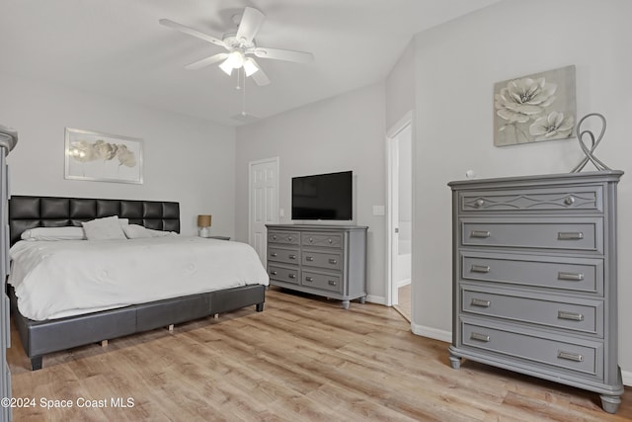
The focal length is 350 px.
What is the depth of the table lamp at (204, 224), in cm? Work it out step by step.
Edge pixels: (204, 214), (204, 237)
Real span ≈ 37.6 cm
Apparent span = 237 - 214 = 23 px
Distance = focal length × real span / apparent span = 350 × 37.6 / 23 = 572.2 cm
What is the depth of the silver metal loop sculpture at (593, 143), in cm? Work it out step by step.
Edge pixels: (596, 112), (596, 170)
Real span ≈ 36.9 cm
Apparent span = 170 - 112 = 58 px
Distance = focal length × real span / apparent span = 350 × 36.9 / 58 = 222.7 cm
